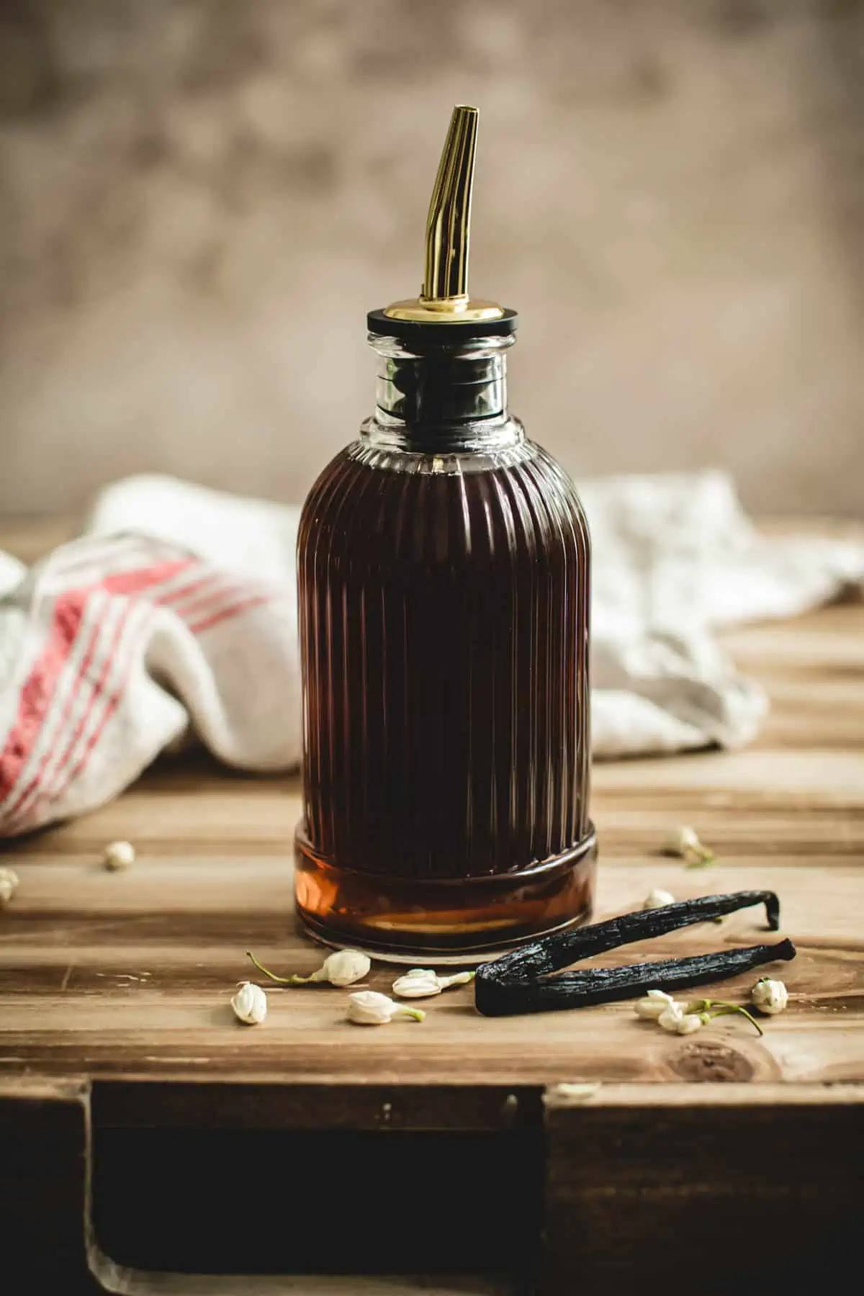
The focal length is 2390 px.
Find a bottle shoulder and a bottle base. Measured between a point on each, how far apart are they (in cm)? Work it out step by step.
Bottle shoulder: pixel (443, 505), depth ≈ 55.8 cm
Bottle base: pixel (442, 906), depth ≈ 57.6 cm
Gap across the image ≈ 9.5 cm
Depth gap = 57.6 − 55.8 = 1.8 cm
Distance = √(gap across the image² + depth gap²) = √(9.5² + 1.8²) = 9.7 cm
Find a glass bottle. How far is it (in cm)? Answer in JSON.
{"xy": [444, 646], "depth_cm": 55.8}
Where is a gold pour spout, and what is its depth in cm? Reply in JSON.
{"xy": [450, 236], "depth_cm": 55.3}
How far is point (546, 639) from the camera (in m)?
0.571
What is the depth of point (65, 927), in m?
0.604
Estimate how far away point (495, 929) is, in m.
0.581
